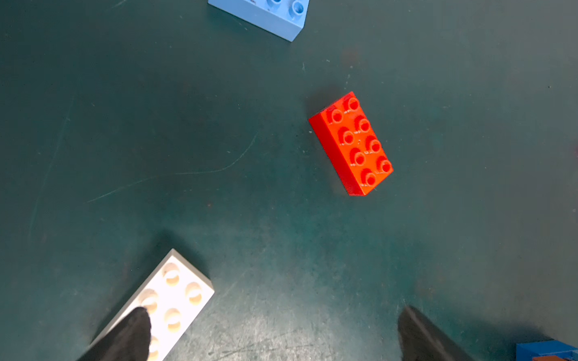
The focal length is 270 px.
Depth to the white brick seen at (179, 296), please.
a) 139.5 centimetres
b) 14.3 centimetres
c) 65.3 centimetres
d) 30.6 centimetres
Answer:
b)
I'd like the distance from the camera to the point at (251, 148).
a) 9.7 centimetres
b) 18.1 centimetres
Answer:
b)
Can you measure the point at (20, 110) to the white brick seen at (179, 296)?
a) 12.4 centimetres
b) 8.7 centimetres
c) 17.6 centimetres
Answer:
a)
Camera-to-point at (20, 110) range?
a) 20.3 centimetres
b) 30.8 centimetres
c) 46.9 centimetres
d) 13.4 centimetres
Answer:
d)
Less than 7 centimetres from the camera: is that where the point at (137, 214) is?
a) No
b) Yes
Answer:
a)
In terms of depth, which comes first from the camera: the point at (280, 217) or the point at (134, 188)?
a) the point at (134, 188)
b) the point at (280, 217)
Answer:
a)
